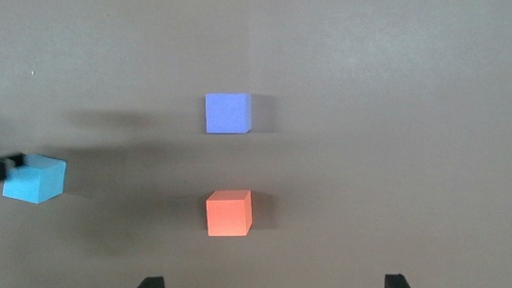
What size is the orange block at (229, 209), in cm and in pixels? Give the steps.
Real span ≈ 7.5 cm
Opposite edges: (229, 190), (229, 235)
Span in the image = 235 - 190 = 45 px
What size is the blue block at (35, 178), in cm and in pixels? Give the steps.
Real span ≈ 8.0 cm
Opposite edges: (30, 202), (40, 156)
Span in the image = sqrt((40 - 30)^2 + (202 - 156)^2) = 47 px
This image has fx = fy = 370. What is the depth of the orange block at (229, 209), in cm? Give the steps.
Depth = focal length * real span / span in the image = 370 * 7.5 / 45 = 61.7 cm
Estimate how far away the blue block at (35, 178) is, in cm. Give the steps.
Depth = focal length * real span / span in the image = 370 * 8.0 / 47 = 63.0 cm
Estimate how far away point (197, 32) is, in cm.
60.3
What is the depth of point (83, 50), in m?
0.616
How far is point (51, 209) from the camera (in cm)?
66.6
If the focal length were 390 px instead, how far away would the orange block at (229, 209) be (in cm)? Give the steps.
Depth = focal length * real span / span in the image = 390 * 7.5 / 45 = 65.0 cm
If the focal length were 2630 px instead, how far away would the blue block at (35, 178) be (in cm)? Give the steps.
Depth = focal length * real span / span in the image = 2630 * 8.0 / 47 = 447.7 cm
